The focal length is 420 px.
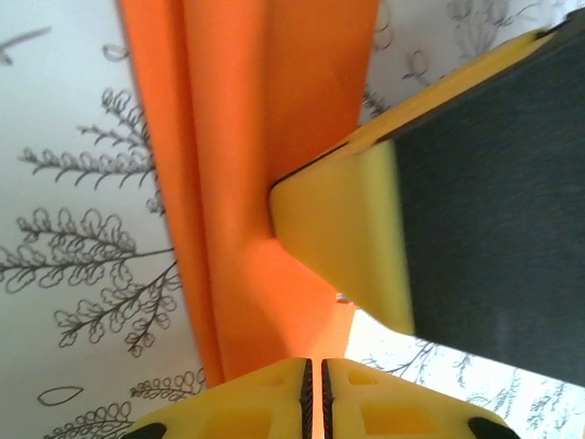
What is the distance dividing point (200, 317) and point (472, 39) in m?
0.12

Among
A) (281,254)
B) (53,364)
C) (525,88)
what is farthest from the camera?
(281,254)

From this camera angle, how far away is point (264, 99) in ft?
0.29

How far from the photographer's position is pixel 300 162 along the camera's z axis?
10.1 cm

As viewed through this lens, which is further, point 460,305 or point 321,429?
point 321,429

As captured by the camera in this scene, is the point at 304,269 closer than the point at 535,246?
No

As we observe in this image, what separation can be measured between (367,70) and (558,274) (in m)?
0.07

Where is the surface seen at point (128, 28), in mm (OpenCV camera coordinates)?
(-30, -35, 77)

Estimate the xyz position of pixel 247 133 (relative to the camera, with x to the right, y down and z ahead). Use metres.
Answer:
(-0.009, -0.018, 0.086)

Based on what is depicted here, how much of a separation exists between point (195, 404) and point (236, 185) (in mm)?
42

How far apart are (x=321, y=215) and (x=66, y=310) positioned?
51 mm

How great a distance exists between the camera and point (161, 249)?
0.09 meters

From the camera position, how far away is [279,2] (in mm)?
90

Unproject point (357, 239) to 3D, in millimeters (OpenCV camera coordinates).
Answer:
(11, 4, 72)

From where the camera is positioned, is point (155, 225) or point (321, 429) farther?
point (321, 429)

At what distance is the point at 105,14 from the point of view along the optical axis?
7.6 cm

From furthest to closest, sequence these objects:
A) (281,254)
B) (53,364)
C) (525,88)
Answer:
(281,254), (53,364), (525,88)

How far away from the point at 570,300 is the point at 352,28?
0.08m

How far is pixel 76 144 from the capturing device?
0.248 feet

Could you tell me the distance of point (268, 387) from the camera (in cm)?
7.5

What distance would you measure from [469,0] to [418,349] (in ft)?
0.38

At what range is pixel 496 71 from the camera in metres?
0.06

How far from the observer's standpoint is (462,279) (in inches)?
2.60
